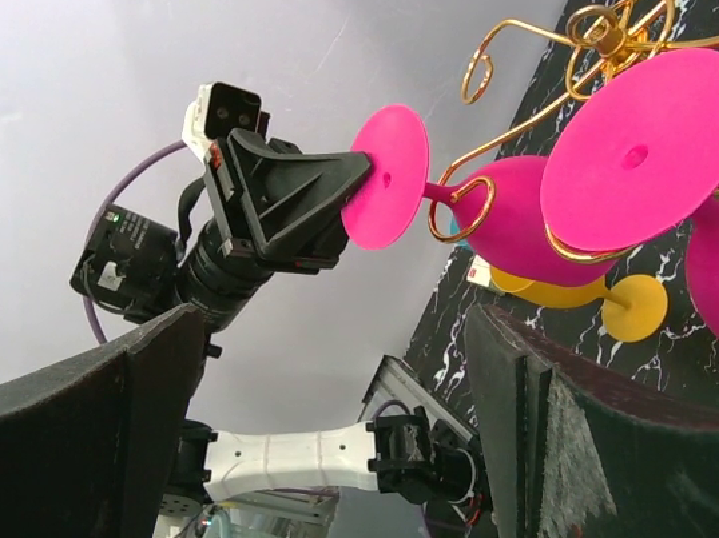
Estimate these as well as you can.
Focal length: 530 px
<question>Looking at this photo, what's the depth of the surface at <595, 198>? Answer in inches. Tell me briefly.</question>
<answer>Roughly 7.2 inches.</answer>
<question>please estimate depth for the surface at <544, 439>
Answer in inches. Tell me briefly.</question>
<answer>I'd say 3.6 inches.</answer>
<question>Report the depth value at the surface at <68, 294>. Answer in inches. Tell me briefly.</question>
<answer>Somewhere near 29.4 inches.</answer>
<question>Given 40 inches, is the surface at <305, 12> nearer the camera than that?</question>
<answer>Yes.</answer>
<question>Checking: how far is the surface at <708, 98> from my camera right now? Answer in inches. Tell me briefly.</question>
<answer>6.2 inches.</answer>
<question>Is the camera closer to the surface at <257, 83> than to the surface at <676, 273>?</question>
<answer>No.</answer>
